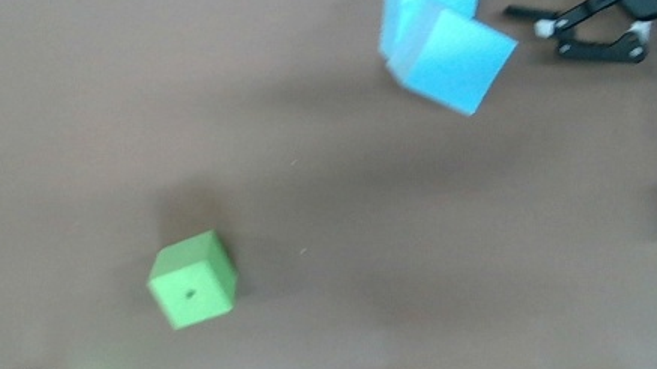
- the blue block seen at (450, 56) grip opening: 7.6 cm
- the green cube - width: 8.4 cm
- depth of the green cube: 54.6 cm
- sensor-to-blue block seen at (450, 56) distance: 40.8 cm
